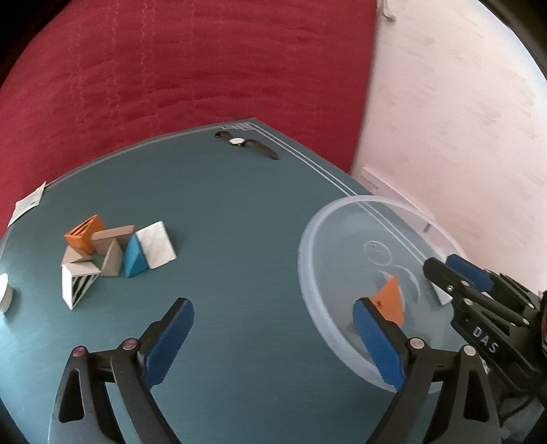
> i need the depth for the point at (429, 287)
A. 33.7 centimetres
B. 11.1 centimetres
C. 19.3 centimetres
C.
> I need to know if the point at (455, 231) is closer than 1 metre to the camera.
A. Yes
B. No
A.
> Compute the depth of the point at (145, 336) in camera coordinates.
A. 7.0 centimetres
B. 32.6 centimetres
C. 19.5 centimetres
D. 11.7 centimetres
A.
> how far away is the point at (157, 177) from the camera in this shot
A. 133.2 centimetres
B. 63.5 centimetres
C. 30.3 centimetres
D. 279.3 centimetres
C.
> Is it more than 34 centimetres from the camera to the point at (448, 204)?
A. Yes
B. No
A.
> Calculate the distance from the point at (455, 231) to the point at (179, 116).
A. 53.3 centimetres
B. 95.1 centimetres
B.
